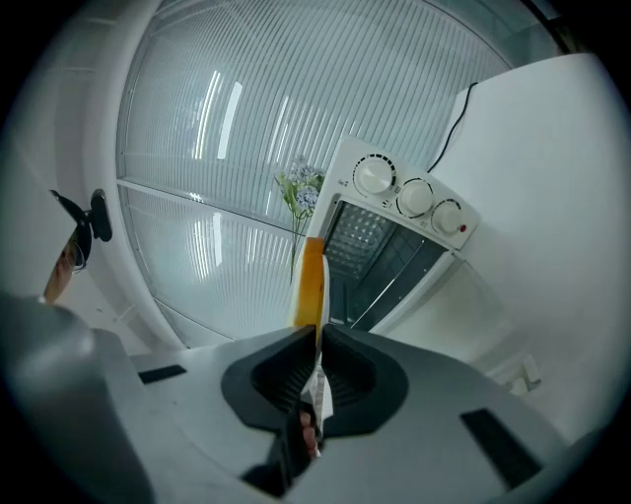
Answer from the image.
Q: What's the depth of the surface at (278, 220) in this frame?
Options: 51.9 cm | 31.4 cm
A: 51.9 cm
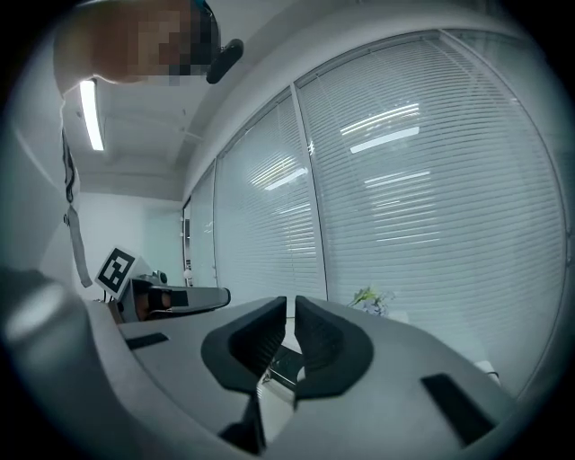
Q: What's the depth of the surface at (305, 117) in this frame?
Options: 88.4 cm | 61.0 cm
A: 61.0 cm
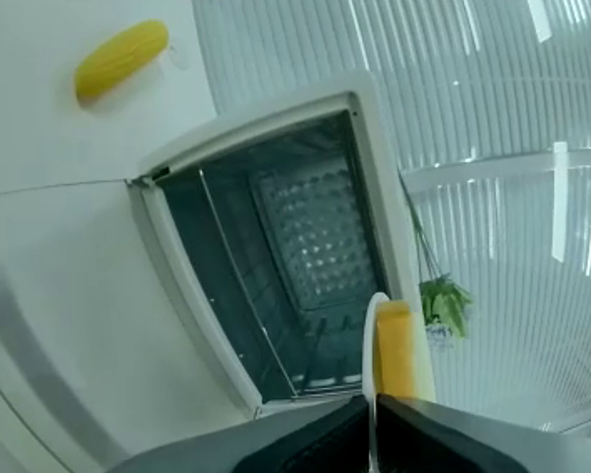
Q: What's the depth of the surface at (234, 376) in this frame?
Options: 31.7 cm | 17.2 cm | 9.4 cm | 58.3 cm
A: 31.7 cm
